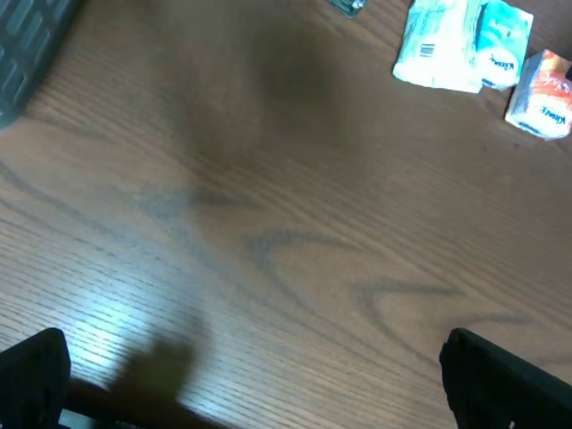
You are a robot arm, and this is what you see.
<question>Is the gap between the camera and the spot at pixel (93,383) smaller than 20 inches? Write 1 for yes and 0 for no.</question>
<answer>1</answer>
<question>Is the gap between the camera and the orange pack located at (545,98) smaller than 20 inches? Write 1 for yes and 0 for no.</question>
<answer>1</answer>
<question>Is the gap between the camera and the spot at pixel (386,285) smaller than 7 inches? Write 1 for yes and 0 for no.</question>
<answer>0</answer>
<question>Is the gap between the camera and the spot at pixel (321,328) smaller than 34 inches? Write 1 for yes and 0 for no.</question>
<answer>1</answer>
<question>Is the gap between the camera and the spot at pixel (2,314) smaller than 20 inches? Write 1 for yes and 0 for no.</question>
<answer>1</answer>
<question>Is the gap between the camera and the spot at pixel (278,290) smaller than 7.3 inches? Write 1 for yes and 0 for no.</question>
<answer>0</answer>
